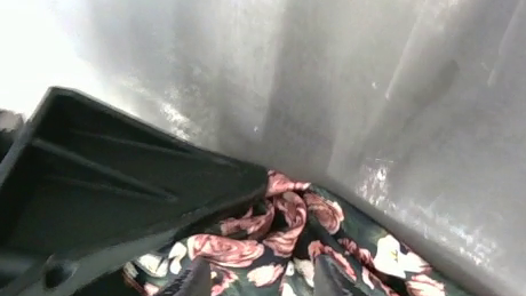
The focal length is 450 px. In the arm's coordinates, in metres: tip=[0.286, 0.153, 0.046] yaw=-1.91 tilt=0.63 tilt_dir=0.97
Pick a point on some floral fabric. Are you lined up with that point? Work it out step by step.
Floral fabric: pixel (263, 249)
Going straight down, the gripper lands at: (310, 215)
Error right in the image ≈ -0.007 m
Error up in the image ≈ -0.005 m
Image right, in the arm's axes = (cos(yaw), sin(yaw)) = (cos(-1.91), sin(-1.91)) = (-0.333, -0.943)
Image up, in the arm's axes = (-sin(yaw), cos(yaw)) = (0.943, -0.333)
Move = error right · image right + error up · image up = -0.007 · (-0.333, -0.943) + (-0.005) · (0.943, -0.333) = (-0.002, 0.008) m
Target = tip + move = (0.286, 0.153) + (-0.002, 0.008) = (0.284, 0.161) m
Length of the move = √((-0.002)² + 0.008²) = 0.008 m
Lined up (within 0.02 m)? 0.008 < 0.02, so yes
